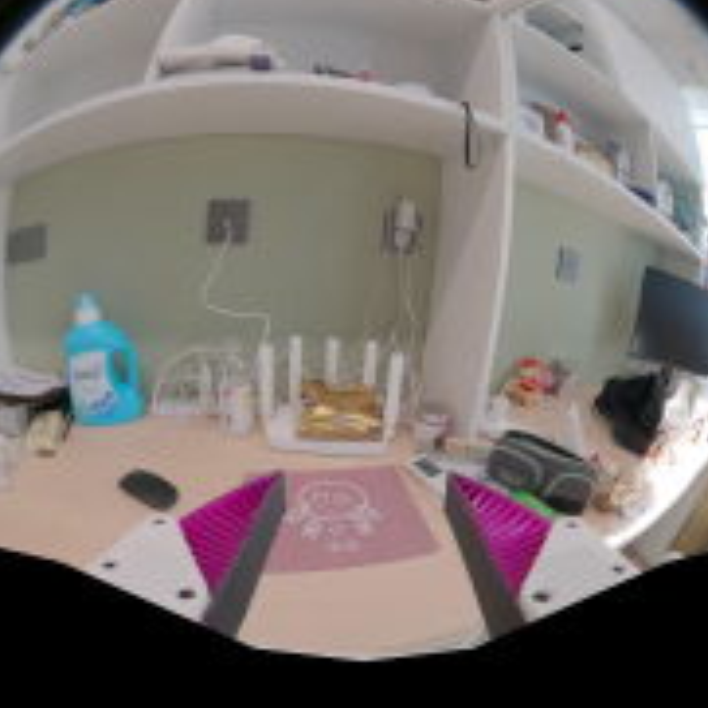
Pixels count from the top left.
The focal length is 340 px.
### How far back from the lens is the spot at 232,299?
689 mm.

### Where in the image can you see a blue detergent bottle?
99,365

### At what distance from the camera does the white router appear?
597 mm.

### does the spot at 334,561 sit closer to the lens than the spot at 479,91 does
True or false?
True.

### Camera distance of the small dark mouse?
418 mm.

